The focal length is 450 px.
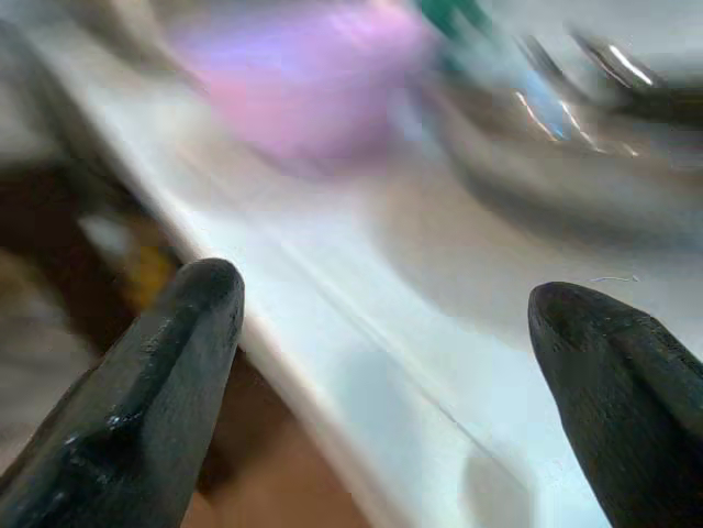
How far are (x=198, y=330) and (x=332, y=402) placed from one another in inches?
3.41

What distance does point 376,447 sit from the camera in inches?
5.28

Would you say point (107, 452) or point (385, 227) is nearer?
point (107, 452)

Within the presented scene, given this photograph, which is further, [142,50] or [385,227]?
[142,50]

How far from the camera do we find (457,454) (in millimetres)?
129

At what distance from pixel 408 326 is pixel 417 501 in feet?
0.20

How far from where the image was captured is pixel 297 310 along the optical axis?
17.6cm

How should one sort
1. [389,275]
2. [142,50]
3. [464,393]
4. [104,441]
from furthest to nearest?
[142,50]
[389,275]
[464,393]
[104,441]

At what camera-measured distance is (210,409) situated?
0.262ft

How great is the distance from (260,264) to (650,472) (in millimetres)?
163

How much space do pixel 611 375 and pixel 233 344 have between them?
69 millimetres

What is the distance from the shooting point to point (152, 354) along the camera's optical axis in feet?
0.20

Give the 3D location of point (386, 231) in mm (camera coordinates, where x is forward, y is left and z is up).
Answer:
(209, -15, 15)

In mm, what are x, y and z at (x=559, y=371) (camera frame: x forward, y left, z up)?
(86, -40, -21)

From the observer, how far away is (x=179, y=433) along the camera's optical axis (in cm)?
6.6

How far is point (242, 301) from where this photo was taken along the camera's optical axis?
0.10 m

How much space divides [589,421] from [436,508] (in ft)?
0.20

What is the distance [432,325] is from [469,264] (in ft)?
0.12

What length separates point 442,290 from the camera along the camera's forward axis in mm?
179

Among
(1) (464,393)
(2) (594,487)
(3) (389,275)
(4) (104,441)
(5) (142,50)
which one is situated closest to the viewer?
(4) (104,441)

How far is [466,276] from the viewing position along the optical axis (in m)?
0.18

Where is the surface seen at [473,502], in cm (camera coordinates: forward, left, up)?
(11.9, -3.2, -6.4)
